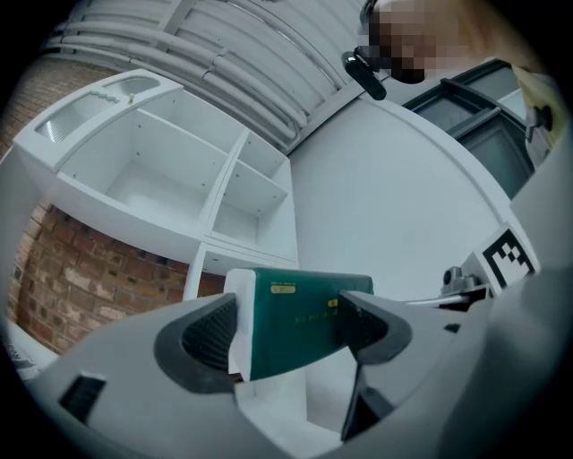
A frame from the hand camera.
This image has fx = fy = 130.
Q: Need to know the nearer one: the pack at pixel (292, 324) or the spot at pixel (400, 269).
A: the pack at pixel (292, 324)
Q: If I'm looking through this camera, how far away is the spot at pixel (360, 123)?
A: about 84.7 centimeters
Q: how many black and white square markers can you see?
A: just one
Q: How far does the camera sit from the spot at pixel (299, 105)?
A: about 120.7 centimeters
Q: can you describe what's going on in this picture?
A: a gripper is holding a dark green and white box-like item in a room with white walls and a brick section. behind it there's a white shelf unit with empty compartments, and pipes run along the ceiling. a person with a blurred face is partly visible at the top right, near a dark-framed window.
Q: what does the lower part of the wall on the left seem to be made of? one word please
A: brick
